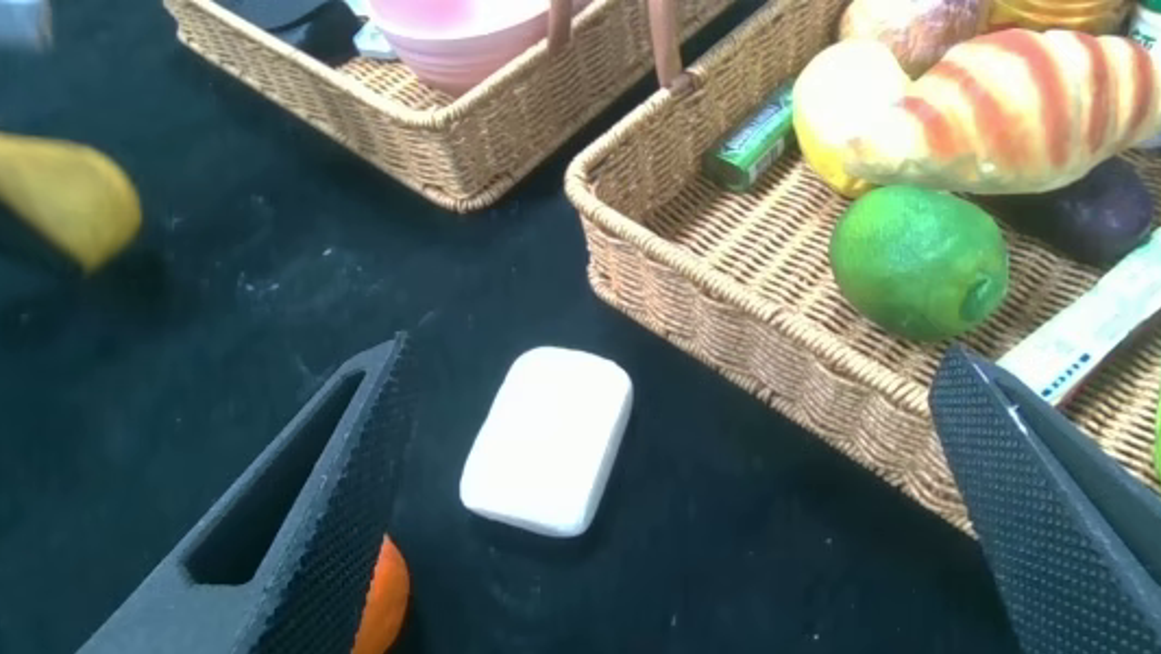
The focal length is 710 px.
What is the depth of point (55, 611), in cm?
32.2
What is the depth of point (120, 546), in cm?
33.6
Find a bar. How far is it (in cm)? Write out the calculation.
Location: (552, 437)
Edges: (518, 526), (577, 348)
Size in the image = sqrt((577 - 518)**2 + (526 - 348)**2) = 188 px
Actual size ~ 8.8 cm
Depth = focal length * actual size / size in the image = 710 * 8.8 / 188 = 33.2 cm
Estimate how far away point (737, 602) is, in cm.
28.9
